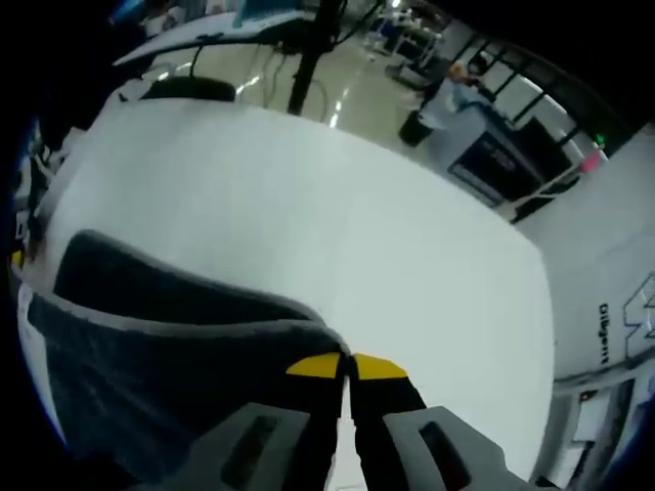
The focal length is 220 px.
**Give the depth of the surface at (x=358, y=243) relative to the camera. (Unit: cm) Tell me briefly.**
The estimated depth of the surface at (x=358, y=243) from the camera is 22.5 centimeters.

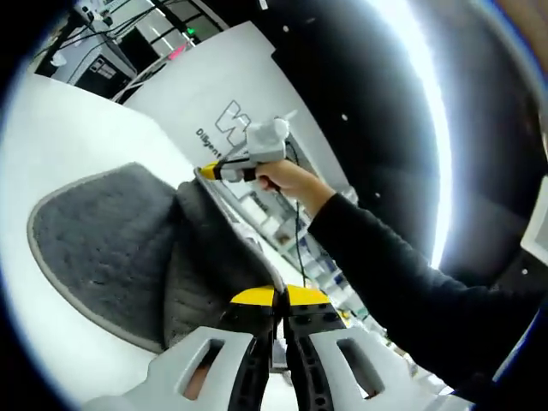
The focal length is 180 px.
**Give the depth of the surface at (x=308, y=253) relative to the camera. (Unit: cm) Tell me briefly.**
The estimated depth of the surface at (x=308, y=253) from the camera is 318.7 centimeters.

